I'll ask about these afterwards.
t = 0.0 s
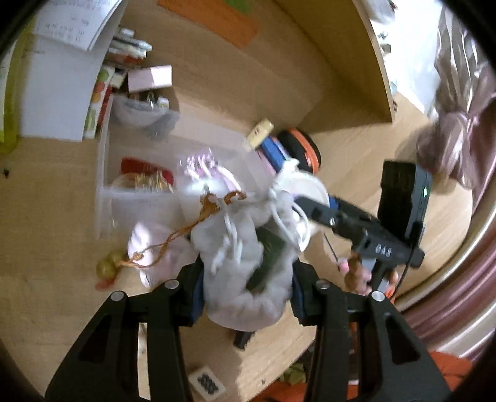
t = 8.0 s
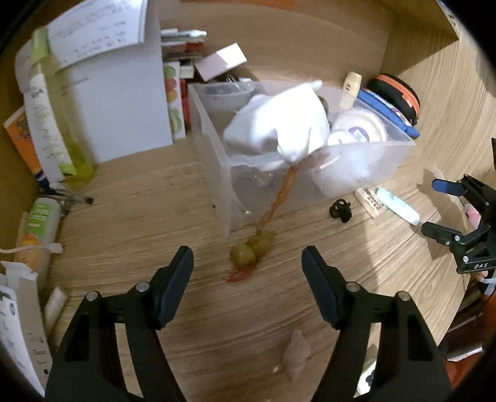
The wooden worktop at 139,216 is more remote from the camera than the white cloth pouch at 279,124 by 6.3 cm.
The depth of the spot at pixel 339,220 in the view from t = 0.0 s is 15.8 cm.
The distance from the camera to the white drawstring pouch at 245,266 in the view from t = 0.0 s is 8.8 cm.
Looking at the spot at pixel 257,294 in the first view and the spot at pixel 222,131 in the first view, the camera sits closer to the spot at pixel 257,294 in the first view.
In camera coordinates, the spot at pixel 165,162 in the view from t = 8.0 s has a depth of 21.2 cm.
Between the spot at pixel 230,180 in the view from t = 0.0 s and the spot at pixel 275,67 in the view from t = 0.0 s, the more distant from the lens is the spot at pixel 275,67 in the view from t = 0.0 s.
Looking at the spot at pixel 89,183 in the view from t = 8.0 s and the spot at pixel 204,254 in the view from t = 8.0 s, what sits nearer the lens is the spot at pixel 204,254 in the view from t = 8.0 s.
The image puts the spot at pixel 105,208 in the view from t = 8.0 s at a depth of 16.1 cm.
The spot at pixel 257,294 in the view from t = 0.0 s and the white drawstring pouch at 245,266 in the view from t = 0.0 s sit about 1.7 cm from each other.
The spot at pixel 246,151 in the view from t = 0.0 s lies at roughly 35.0 cm from the camera.
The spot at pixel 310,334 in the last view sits 10.6 cm from the camera.
